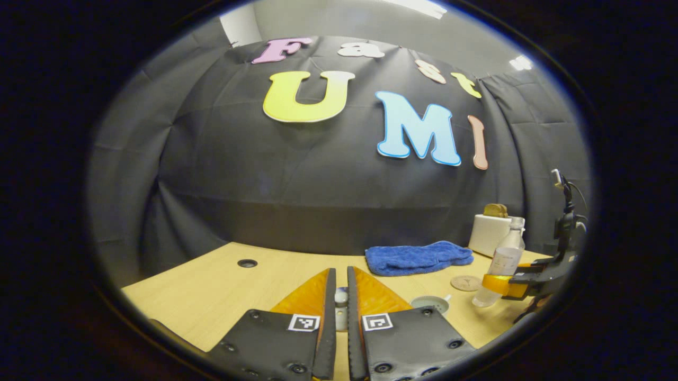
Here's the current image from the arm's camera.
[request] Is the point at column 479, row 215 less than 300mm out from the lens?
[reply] No.
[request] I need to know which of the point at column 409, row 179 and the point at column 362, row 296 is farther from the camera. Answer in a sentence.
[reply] Checking the point at column 409, row 179 against the point at column 362, row 296, the farther from the camera turns out to be the point at column 409, row 179.
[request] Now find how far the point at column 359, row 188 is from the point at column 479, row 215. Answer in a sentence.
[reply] The point at column 479, row 215 and the point at column 359, row 188 are 528mm apart.
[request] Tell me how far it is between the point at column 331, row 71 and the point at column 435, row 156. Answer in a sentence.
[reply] Between the point at column 331, row 71 and the point at column 435, row 156, the distance is 591mm.
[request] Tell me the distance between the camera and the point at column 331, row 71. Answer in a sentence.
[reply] The z-distance from the camera to the point at column 331, row 71 is 541mm.
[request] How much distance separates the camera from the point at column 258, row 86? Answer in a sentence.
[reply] The range from the camera to the point at column 258, row 86 is 499mm.
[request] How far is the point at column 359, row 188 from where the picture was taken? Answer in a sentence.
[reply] The distance from the camera to the point at column 359, row 188 comes out to 538mm.
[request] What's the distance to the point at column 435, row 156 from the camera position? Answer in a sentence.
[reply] The distance from the camera to the point at column 435, row 156 is 553mm.
